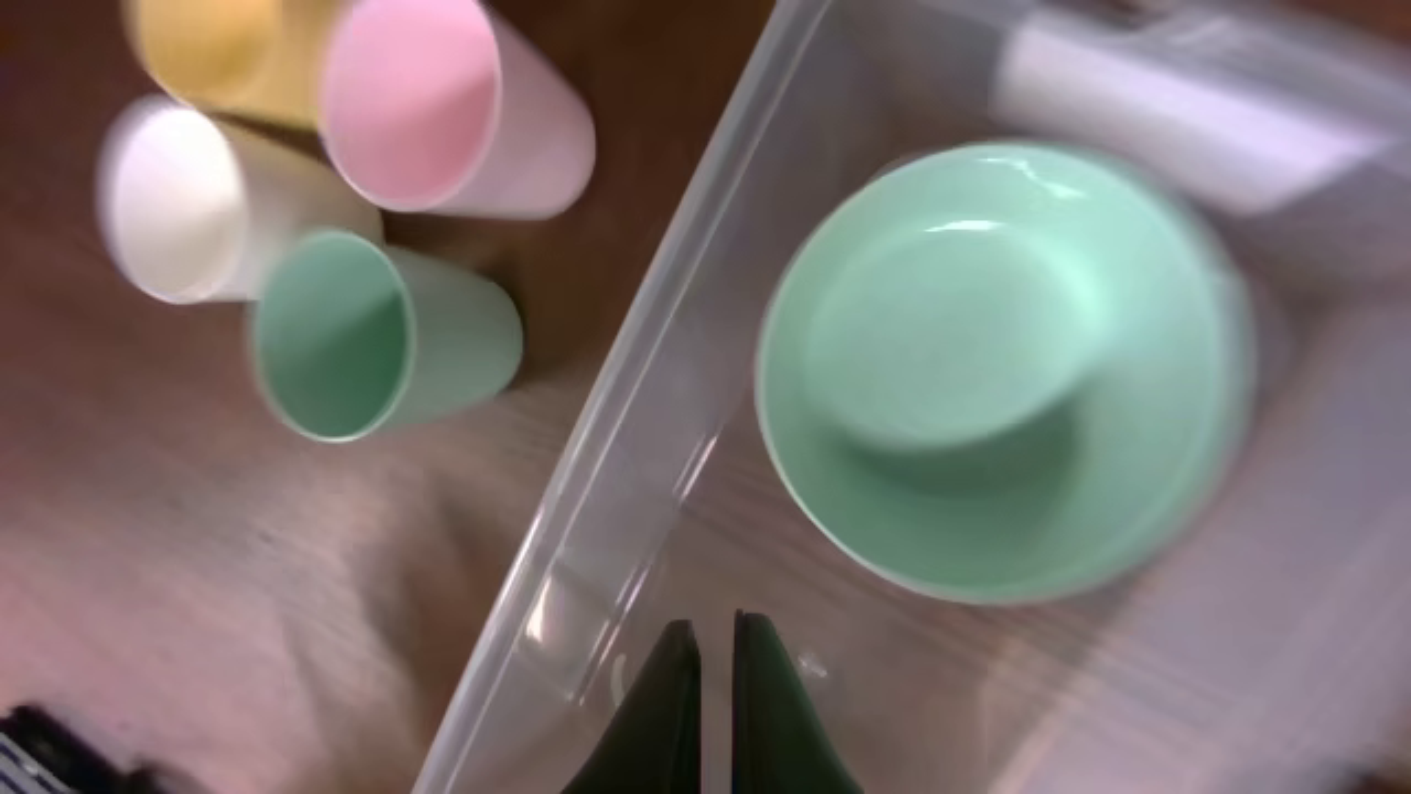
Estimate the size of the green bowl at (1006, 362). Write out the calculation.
Physical size: about 12.2 cm
Edges: (807, 243), (1200, 505)
Apparent size = sqrt((1200 - 807)^2 + (505 - 243)^2) = 472 px
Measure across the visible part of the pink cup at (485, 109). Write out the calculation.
Physical size: about 9.3 cm
Edges: (322, 109), (585, 109)
Apparent size = 585 - 322 = 263 px
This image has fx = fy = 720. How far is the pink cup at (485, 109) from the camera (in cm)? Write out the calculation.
Depth = focal length * physical size / apparent size = 720 * 9.3 / 263 = 25.5 cm
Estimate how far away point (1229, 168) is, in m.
0.179
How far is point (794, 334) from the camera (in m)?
0.213
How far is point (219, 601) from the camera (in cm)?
40.9
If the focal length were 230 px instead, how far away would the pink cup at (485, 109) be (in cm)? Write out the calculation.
Depth = focal length * physical size / apparent size = 230 * 9.3 / 263 = 8.1 cm
